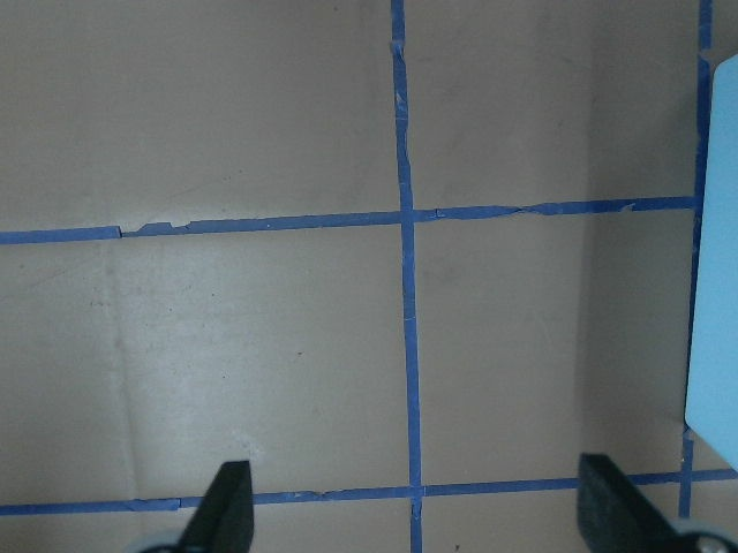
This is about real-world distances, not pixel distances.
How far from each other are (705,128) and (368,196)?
272mm

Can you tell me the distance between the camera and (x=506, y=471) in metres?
0.468

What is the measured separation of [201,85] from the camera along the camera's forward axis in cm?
41.5

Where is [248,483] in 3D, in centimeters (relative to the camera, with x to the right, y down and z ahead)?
(-3.3, 5.5, 14.2)

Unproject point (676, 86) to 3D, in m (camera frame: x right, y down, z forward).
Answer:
(0.239, -0.149, 0.418)

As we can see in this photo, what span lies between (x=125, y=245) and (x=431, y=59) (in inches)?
11.23

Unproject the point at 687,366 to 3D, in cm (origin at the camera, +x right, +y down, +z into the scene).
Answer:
(26.8, 7.7, 45.4)

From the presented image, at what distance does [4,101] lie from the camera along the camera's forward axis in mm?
416

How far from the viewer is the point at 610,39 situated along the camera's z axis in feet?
1.352

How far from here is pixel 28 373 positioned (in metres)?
0.451

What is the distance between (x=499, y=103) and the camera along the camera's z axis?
1.374 feet

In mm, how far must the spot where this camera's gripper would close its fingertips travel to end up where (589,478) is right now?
50

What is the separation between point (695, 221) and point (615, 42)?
0.158m

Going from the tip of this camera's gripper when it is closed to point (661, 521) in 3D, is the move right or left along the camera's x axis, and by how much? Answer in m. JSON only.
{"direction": "right", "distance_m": 0.048}

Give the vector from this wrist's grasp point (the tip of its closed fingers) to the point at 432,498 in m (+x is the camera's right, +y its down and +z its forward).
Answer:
(0.042, 0.138, 0.312)

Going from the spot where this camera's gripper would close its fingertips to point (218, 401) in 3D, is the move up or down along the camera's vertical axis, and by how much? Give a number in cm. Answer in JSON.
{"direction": "down", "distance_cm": 4.9}

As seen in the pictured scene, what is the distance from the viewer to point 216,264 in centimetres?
43.7

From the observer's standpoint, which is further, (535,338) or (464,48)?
(535,338)

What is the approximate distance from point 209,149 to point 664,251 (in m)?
0.377

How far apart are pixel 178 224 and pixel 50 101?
0.441 ft

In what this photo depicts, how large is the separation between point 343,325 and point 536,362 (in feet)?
0.545

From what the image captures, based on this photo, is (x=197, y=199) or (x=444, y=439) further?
(x=444, y=439)

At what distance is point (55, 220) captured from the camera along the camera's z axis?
43.1 centimetres

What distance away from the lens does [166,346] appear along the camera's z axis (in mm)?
448

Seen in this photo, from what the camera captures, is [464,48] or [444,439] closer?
[464,48]
